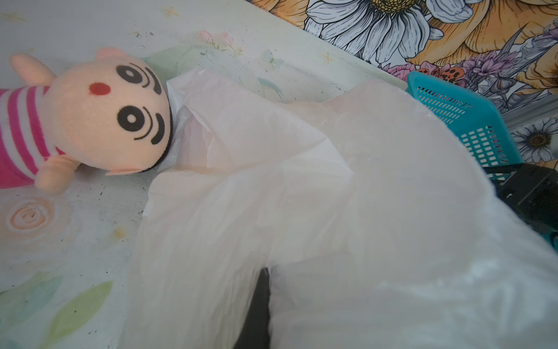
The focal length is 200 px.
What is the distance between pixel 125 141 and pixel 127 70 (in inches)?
2.65

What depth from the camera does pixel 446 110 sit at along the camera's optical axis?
42.4cm

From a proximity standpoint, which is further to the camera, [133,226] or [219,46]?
[219,46]

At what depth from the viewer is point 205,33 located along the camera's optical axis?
360mm

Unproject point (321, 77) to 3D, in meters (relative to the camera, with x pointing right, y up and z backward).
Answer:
(0.108, 0.190, -0.434)

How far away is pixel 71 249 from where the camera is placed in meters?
0.195

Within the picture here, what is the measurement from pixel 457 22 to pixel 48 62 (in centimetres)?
74.3

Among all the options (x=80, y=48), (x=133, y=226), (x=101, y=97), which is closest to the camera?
(x=101, y=97)

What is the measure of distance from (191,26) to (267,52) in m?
0.144

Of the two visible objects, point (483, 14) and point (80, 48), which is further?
point (483, 14)

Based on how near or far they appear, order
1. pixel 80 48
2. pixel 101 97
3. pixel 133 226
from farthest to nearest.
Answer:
pixel 80 48 → pixel 133 226 → pixel 101 97

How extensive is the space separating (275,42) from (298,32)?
88 mm

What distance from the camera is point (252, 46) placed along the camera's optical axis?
1.290ft

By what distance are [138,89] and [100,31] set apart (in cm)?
20.2

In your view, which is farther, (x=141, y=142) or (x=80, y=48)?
(x=80, y=48)

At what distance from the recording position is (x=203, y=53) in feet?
1.123

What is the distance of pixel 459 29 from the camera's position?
442 millimetres

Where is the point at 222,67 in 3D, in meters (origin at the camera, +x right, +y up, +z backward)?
(-0.089, 0.167, -0.345)

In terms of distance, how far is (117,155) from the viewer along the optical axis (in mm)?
184

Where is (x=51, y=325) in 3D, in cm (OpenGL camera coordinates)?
(-19.8, -13.1, -17.4)

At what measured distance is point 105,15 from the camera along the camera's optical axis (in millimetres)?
303

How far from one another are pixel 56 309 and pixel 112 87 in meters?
0.197

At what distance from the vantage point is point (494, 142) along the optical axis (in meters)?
0.418
